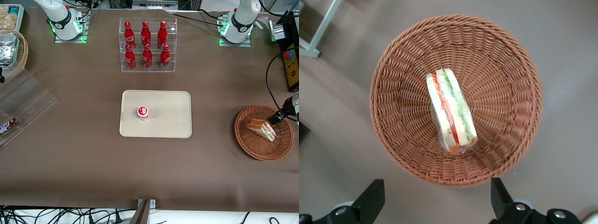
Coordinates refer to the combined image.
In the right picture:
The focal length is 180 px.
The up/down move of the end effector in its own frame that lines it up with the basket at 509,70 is 10.3 cm up.
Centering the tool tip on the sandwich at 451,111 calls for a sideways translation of 1.6 cm right.
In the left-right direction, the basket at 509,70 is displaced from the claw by 11.9 cm right.
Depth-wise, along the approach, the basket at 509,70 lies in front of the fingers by 17.5 cm.
